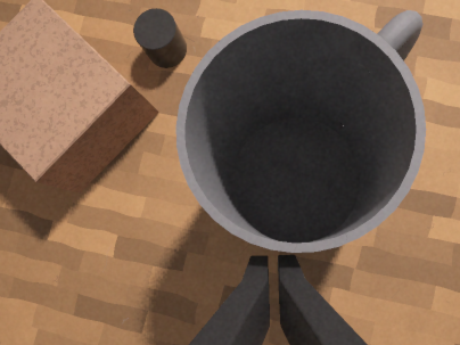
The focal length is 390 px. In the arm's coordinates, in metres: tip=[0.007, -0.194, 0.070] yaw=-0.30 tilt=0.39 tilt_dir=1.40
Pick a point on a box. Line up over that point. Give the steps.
Box: pixel (51, 99)
Where the gripper would land: (280, 264)
Error right in the image ≈ -0.114 m
Error up in the image ≈ 0.089 m
Image right, in the arm's axes = (cos(yaw), sin(yaw)) = (cos(-0.30), sin(-0.30)) = (0.955, -0.296)
Image up, in the arm's axes = (-sin(yaw), cos(yaw)) = (0.296, 0.955)
Move = error right * image right + error up * image up = -0.114 * (0.955, -0.296) + 0.089 * (0.296, 0.955) = (-0.083, 0.119) m
Target = tip + move = (0.007, -0.194) + (-0.083, 0.119) = (-0.076, -0.075) m
Distance to move = sqrt((-0.083)^2 + 0.119^2) = 0.145 m
Lined up already (within 0.02 m)? 0.145 >= 0.02, so no
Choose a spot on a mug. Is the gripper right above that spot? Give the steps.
Mug: pixel (303, 129)
Where the gripper would land: (280, 264)
Error right in the image ≈ 0.016 m
Error up in the image ≈ 0.079 m
Image right, in the arm's axes = (cos(yaw), sin(yaw)) = (cos(-0.30), sin(-0.30)) = (0.955, -0.296)
Image up, in the arm's axes = (-sin(yaw), cos(yaw)) = (0.296, 0.955)
Move = error right * image right + error up * image up = 0.016 * (0.955, -0.296) + 0.079 * (0.296, 0.955) = (0.039, 0.071) m
Target = tip + move = (0.007, -0.194) + (0.039, 0.071) = (0.046, -0.123) m
Distance to move = sqrt(0.039^2 + 0.071^2) = 0.081 m
Lined up (within 0.02 m)? 0.081 >= 0.02, so no
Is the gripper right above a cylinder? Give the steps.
Cylinder: pixel (159, 38)
Where the gripper would land: (280, 264)
Error right in the image ≈ -0.063 m
Error up in the image ≈ 0.130 m
Image right, in the arm's axes = (cos(yaw), sin(yaw)) = (cos(-0.30), sin(-0.30)) = (0.955, -0.296)
Image up, in the arm's axes = (-sin(yaw), cos(yaw)) = (0.296, 0.955)
Move = error right * image right + error up * image up = -0.063 * (0.955, -0.296) + 0.130 * (0.296, 0.955) = (-0.022, 0.143) m
Target = tip + move = (0.007, -0.194) + (-0.022, 0.143) = (-0.015, -0.051) m
Distance to move = sqrt((-0.022)^2 + 0.143^2) = 0.145 m
Lined up (within 0.02 m)? 0.145 >= 0.02, so no
